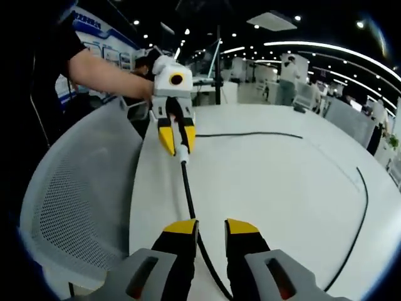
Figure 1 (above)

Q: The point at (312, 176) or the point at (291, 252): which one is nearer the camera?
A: point at (291, 252)
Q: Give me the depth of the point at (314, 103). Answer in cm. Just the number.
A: 200.0
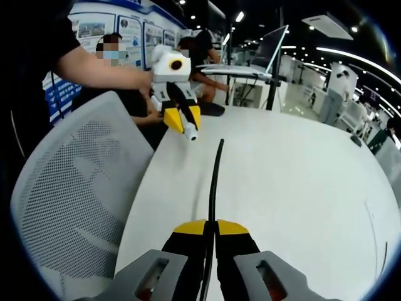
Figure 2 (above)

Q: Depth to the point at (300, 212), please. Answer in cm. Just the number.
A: 17.0
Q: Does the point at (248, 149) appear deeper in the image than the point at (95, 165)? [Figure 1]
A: Yes.
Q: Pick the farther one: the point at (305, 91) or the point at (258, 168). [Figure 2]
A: point at (305, 91)
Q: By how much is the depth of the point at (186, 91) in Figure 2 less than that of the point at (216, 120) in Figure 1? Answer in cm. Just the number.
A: 28.8
